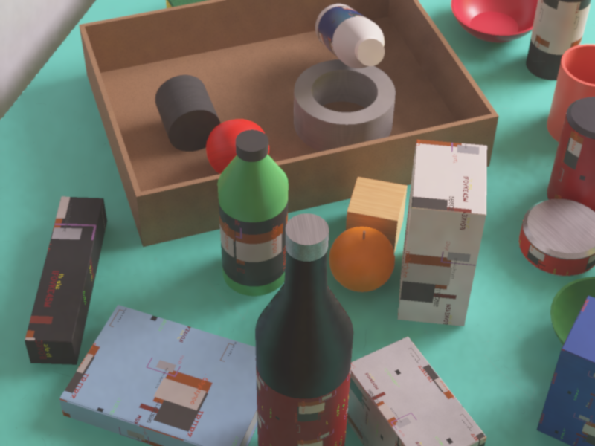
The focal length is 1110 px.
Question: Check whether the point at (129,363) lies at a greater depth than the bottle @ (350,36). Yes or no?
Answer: no

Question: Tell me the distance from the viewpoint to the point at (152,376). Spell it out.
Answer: one hundred two centimetres

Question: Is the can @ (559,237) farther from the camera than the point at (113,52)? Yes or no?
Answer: no

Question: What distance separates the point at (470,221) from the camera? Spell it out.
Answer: ninety-nine centimetres

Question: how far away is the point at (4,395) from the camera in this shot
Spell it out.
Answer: one hundred three centimetres

